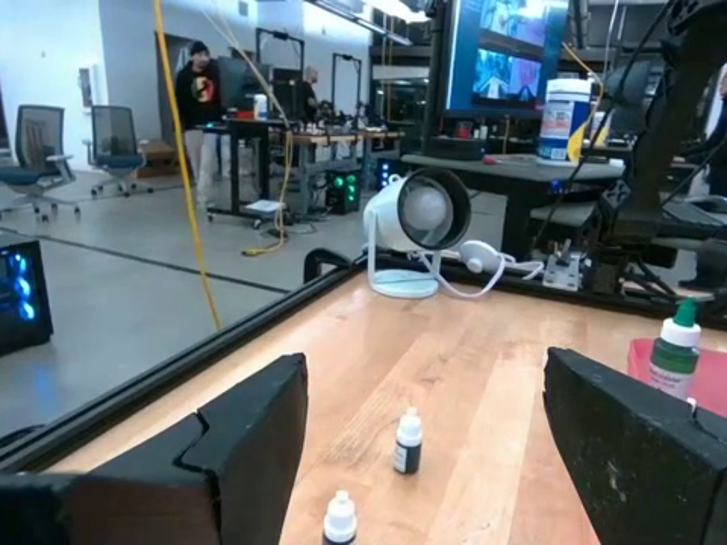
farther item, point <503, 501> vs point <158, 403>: point <158, 403>
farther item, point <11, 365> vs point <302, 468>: point <11, 365>
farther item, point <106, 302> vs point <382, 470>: point <106, 302>
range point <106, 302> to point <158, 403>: 222 centimeters
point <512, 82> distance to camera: 130 centimeters
